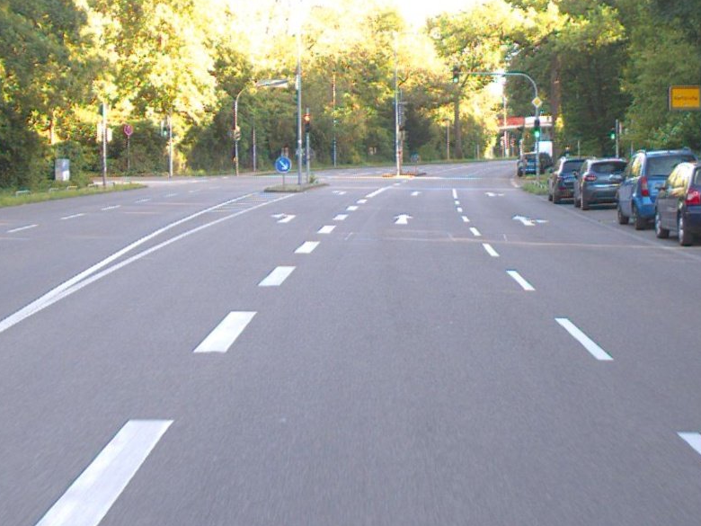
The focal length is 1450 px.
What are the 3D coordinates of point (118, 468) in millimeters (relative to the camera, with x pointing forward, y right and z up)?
(7283, -1146, -964)

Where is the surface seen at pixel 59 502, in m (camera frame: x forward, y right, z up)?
(6.57, -1.29, -1.01)

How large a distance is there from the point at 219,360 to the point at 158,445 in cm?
336

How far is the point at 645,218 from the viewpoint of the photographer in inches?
1235

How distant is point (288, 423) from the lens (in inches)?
340

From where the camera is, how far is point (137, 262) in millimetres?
21137

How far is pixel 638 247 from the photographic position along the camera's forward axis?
82.2ft

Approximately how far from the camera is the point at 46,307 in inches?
585

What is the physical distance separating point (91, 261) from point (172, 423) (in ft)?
42.3

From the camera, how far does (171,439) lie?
800cm

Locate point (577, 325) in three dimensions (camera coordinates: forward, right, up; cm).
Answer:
(1349, 211, -55)

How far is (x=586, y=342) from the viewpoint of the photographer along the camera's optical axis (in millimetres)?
12326

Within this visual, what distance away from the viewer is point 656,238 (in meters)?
27.9

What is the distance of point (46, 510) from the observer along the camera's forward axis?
643 centimetres
